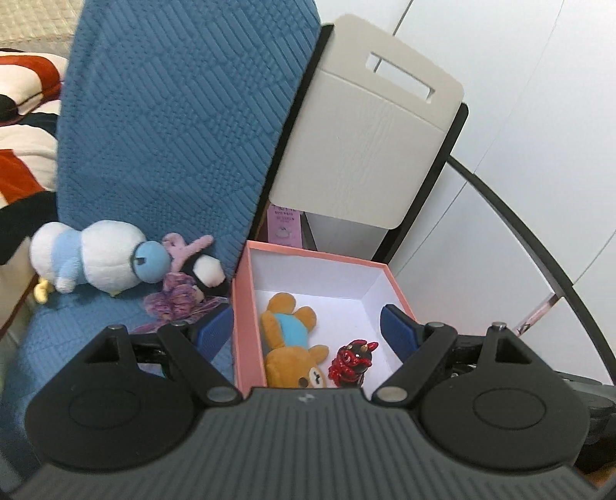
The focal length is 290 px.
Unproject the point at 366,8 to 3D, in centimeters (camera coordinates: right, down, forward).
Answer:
(19.6, -91.1, 83.1)

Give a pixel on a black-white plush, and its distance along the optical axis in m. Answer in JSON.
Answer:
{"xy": [208, 273], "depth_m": 0.466}

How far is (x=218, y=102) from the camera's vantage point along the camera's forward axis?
1.198 feet

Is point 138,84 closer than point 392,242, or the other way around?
point 138,84

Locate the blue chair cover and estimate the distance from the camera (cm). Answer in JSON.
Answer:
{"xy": [173, 115], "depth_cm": 35.9}

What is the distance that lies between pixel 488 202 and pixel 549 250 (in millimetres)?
174

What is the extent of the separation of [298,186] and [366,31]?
29.8 cm

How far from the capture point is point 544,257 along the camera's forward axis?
36.4 cm

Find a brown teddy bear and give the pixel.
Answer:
[289,339]

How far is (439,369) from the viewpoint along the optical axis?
73mm

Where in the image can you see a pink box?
(246, 307)

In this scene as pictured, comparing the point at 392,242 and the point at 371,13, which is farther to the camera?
the point at 371,13

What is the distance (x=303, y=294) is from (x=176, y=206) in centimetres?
31.3

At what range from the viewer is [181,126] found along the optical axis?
372 millimetres

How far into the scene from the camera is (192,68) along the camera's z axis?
32.6 cm

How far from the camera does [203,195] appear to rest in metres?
0.442

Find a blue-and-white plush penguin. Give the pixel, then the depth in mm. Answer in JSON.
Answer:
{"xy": [103, 262], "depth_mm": 355}

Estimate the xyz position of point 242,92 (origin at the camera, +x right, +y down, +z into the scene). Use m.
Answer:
(-0.108, -0.214, 0.364)

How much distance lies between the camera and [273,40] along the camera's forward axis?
327 millimetres

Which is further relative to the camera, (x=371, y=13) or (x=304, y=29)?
(x=371, y=13)

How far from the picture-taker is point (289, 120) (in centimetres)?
40.8

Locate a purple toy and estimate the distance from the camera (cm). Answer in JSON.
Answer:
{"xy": [178, 284], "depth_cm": 40.0}

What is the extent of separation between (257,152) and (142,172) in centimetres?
19.7
